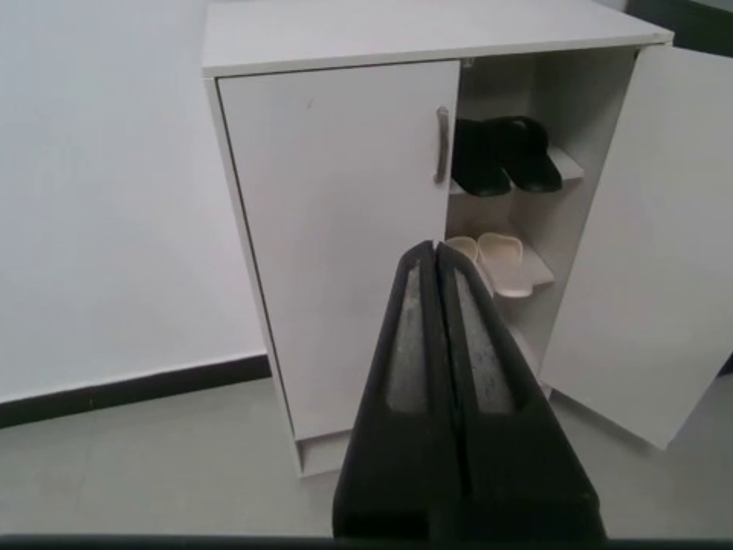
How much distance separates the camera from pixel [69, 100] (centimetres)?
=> 67
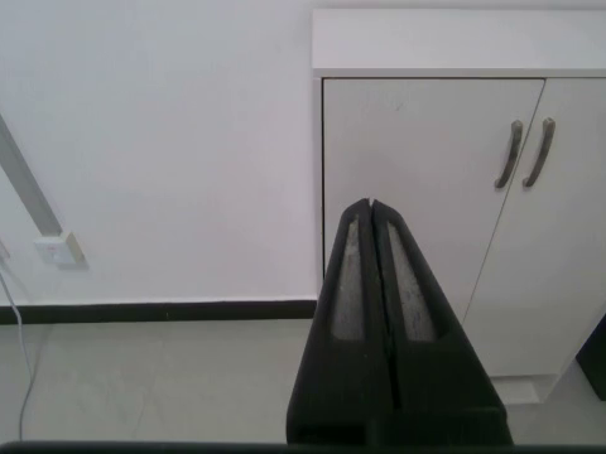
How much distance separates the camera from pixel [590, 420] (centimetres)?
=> 84
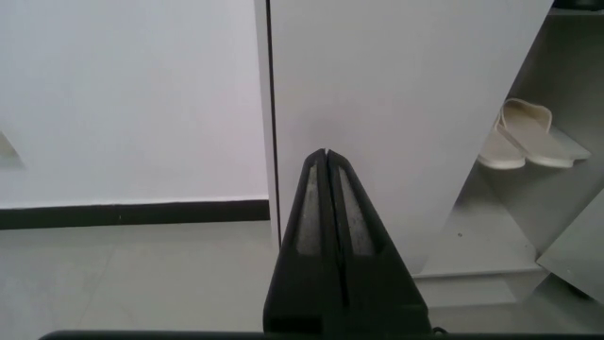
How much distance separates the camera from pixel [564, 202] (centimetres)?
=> 49
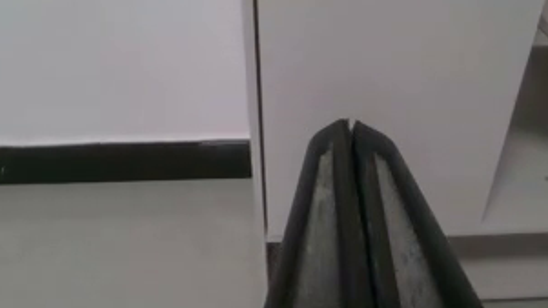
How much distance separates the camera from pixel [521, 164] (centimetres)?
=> 72
